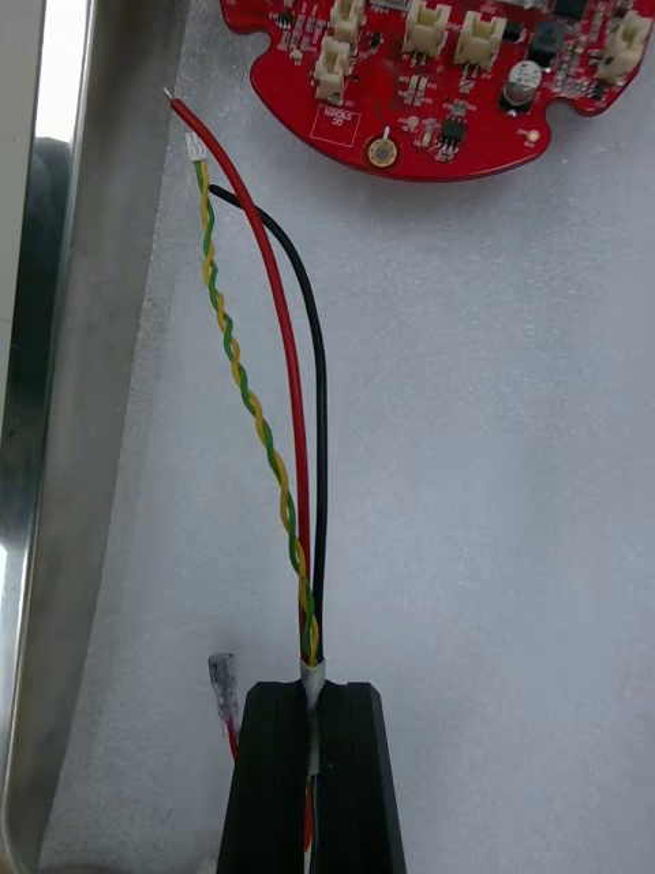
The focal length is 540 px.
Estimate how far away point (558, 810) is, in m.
0.152
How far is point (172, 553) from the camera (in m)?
0.153
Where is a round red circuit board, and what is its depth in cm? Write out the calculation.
Pixel: (423, 67)
Endpoints: (255, 90), (622, 90)
Apparent size = 622 − 255 = 367 px
Physical size ≈ 7.6 cm
Depth = focal length × physical size / apparent size = 540 × 7.6 / 367 = 11.2 cm
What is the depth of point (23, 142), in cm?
14.2
